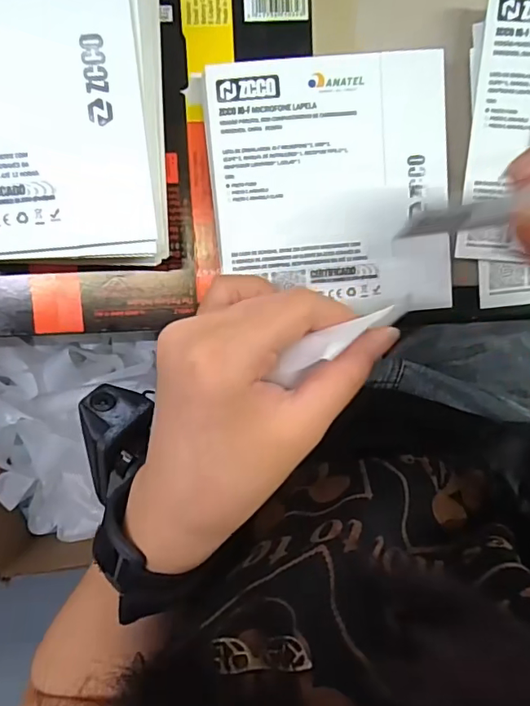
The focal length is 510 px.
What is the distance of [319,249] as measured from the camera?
0.246 metres

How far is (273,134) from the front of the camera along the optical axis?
0.237 m

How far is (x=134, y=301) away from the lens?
259 millimetres

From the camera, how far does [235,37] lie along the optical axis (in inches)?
9.61

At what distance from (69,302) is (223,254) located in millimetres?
82

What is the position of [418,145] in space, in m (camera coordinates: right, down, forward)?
(0.073, -0.098, 0.242)

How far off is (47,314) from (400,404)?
27.1 cm

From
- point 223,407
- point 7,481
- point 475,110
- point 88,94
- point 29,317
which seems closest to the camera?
point 223,407

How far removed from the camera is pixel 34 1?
0.183 metres

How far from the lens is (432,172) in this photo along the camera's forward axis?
243 mm

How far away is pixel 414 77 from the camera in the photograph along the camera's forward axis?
9.36 inches

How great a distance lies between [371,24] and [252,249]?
120 mm

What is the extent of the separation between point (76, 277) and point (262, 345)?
13.5 cm

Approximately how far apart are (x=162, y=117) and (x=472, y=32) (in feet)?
0.493

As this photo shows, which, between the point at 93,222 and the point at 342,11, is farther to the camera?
the point at 342,11

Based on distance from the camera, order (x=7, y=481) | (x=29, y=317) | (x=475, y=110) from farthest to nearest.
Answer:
(x=7, y=481) → (x=29, y=317) → (x=475, y=110)

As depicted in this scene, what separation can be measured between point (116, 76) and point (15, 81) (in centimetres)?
3.7

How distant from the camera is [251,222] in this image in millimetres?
242

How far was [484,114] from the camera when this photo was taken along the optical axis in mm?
234

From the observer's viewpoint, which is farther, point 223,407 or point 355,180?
point 355,180

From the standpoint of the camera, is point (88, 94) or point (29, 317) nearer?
point (88, 94)

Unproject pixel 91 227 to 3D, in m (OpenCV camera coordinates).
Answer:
(-0.067, -0.049, 0.198)

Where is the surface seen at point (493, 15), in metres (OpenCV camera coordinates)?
(0.102, -0.150, 0.227)
